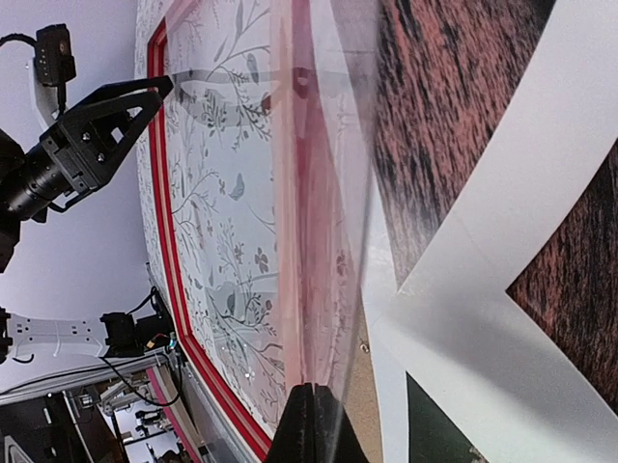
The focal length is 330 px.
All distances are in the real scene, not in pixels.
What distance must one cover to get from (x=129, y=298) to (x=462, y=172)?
0.867 meters

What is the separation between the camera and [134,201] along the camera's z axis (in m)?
0.691

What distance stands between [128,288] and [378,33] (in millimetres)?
847

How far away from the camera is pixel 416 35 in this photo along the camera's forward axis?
75mm

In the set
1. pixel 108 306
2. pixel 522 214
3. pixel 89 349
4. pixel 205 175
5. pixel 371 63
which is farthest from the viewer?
pixel 108 306

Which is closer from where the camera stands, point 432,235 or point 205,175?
point 432,235

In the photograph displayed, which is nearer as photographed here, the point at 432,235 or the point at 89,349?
the point at 432,235

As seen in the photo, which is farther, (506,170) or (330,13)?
(330,13)

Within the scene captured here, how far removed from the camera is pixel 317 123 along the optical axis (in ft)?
0.405

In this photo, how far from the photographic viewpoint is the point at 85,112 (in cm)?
19.5

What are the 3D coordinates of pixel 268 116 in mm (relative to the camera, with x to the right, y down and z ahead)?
(-22, -59, 162)

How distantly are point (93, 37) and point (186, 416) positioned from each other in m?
0.986

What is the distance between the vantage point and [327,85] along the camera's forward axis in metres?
0.111

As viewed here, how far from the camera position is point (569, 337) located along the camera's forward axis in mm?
62

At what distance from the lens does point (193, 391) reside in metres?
0.567

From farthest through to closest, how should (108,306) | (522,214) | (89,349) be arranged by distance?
(108,306) → (89,349) → (522,214)

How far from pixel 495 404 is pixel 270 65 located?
0.567 feet

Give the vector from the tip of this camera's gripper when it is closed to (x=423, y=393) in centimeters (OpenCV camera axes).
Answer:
(3.9, 0.7, 1.2)

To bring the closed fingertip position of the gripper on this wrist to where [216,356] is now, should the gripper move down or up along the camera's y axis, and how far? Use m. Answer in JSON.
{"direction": "down", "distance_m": 0.094}

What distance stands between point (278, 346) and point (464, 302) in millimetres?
149

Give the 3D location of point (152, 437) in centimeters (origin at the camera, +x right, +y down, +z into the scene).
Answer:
(-194.3, 254.0, 314.8)

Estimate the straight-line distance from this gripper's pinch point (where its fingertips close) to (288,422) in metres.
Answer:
0.025

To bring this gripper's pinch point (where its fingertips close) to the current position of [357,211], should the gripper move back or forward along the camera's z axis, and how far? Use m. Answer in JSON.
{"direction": "forward", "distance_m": 0.021}

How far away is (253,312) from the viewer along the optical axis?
229mm

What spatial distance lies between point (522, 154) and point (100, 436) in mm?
1411

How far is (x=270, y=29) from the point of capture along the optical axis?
146 mm

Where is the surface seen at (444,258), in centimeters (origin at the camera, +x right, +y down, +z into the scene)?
(3.9, 0.8, 9.0)
